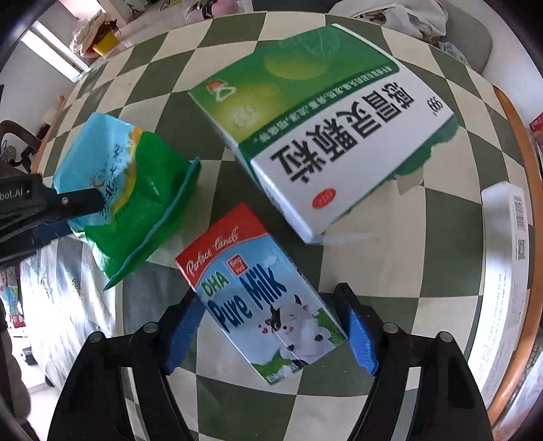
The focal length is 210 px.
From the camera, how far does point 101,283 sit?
140 mm

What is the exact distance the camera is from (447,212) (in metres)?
0.116

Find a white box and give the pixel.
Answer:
[502, 271]

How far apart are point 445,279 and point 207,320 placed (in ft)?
0.568

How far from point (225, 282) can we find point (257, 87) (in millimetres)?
88

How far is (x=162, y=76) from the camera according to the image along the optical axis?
6.36 inches

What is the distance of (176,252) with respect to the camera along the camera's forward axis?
0.135m

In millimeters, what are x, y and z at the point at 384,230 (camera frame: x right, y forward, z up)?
(73, 121, 0)

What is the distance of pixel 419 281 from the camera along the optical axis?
114 millimetres

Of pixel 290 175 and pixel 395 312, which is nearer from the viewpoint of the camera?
pixel 290 175

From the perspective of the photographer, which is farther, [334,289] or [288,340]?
[334,289]

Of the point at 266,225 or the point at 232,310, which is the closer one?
the point at 232,310

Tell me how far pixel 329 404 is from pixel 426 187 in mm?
175

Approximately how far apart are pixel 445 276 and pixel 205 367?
0.189 metres

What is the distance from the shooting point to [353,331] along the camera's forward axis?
8.2 cm

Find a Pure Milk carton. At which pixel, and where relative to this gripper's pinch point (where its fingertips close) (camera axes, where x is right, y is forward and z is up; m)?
[261, 295], offset (-0.005, -0.032, 0.005)

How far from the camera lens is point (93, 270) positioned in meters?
0.143

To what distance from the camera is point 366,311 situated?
84mm

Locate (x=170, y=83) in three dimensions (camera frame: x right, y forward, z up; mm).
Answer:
(-103, 157, 152)
